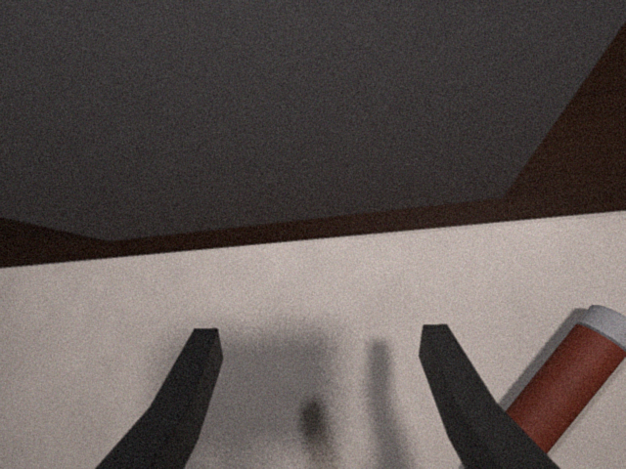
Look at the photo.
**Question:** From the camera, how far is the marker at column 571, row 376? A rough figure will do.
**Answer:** About 12 centimetres from the camera.

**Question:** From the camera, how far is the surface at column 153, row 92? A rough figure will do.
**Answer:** About 50 centimetres from the camera.

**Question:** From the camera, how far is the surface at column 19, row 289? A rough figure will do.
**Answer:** About 23 centimetres from the camera.

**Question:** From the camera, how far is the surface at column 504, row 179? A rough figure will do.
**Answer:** About 87 centimetres from the camera.

